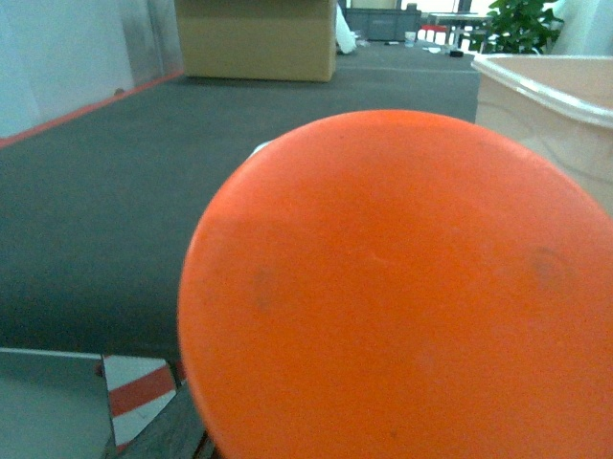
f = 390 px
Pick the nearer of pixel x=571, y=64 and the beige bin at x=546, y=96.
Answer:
The beige bin at x=546, y=96.
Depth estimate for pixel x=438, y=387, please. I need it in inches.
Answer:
Around 2 inches.
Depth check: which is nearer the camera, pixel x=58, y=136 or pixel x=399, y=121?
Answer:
Pixel x=399, y=121.
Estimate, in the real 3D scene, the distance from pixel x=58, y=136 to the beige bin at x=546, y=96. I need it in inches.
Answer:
Around 30 inches.
